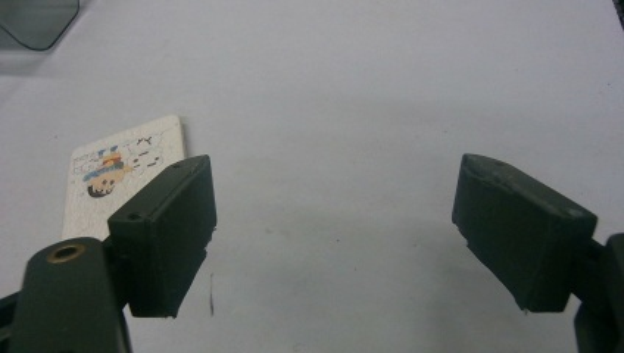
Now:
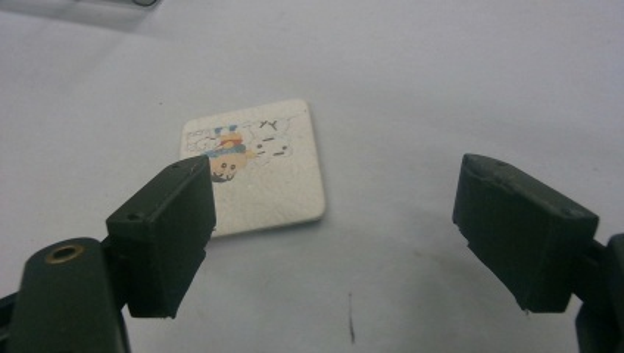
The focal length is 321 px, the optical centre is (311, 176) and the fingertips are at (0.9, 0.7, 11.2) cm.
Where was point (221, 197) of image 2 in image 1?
[101, 209]
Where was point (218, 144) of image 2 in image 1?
[100, 165]
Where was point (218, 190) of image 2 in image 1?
[99, 204]
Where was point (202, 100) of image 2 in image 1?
[91, 128]
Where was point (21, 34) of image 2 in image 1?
out of view
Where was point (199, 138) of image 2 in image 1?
[84, 162]
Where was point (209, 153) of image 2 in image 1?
[93, 173]
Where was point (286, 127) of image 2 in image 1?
[159, 140]
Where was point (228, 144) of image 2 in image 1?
[109, 163]
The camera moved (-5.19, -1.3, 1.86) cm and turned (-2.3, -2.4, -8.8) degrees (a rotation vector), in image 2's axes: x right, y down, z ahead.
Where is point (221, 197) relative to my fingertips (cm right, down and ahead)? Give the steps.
In image 1: (101, 209)
Lens distortion: small
Corrected for the turn = (101, 209) rotated by (2.3, 2.4, 8.8) degrees = (118, 165)
Disparity in x = 118 - 221 = -103 px
Pixels from centre = 118 - 311 = -193 px
Depth = (focal length * move right - pixels from centre * move ahead) / disparity = (321 * (-5.19) - (-193) * 1.86) / (-103) = (-1665.99 - (-358.98)) / (-103) = -1307.01 / (-103) = 12.7 cm
Right of the camera = (x - centre x) * depth / focal length = (221 - 311) * 12.7 / 321 = -3.6 cm
Down from the camera = (y - centre y) * depth / focal length = (197 - 176) * 12.7 / 321 = 0.8 cm
Offset = (right, down, depth) - fingertips = (-3.6, 0.8, 12.7) - (0.9, 0.7, 11.2) = (-4.5, 0.1, 1.5) cm
Would closing now pinch that exact spot? maybe
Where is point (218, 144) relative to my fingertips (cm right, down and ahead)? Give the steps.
In image 1: (100, 165)
Lens distortion: small
Corrected for the turn = (100, 165) rotated by (2.3, 2.4, 8.8) degrees = (123, 122)
Disparity in x = 123 - 218 = -95 px
Pixels from centre = 123 - 311 = -188 px
Depth = (focal length * move right - pixels from centre * move ahead) / disparity = (321 * (-5.19) - (-188) * 1.86) / (-95) = (-1665.99 - (-349.68)) / (-95) = -1316.31 / (-95) = 13.9 cm
Right of the camera = (x - centre x) * depth / focal length = (218 - 311) * 13.9 / 321 = -4.0 cm
Down from the camera = (y - centre y) * depth / focal length = (144 - 176) * 13.9 / 321 = -1.4 cm
Offset = (right, down, depth) - fingertips = (-4.0, -1.4, 13.9) - (0.9, 0.7, 11.2) = (-4.9, -2.1, 2.7) cm
Would closing now pinch that exact spot? no
